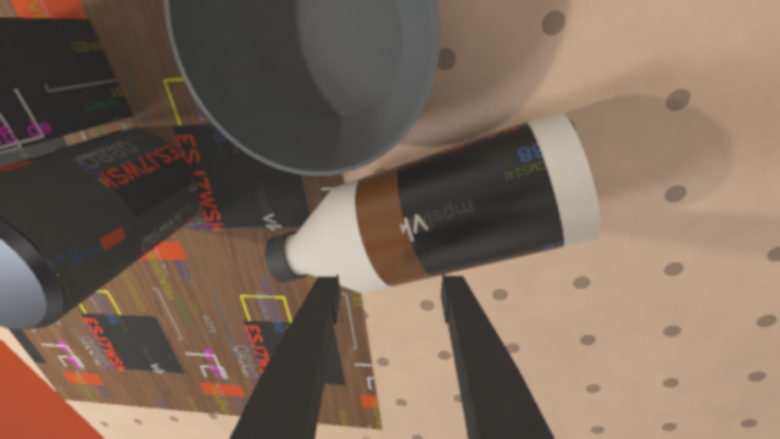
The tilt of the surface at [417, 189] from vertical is 38°.
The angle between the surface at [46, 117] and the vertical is 0°.
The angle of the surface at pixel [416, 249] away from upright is 88°.
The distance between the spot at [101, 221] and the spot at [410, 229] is 15.3 centimetres.
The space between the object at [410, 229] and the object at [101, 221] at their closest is 6.3 centimetres.
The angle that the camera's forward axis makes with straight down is 29°.
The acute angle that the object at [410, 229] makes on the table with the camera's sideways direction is 22°.
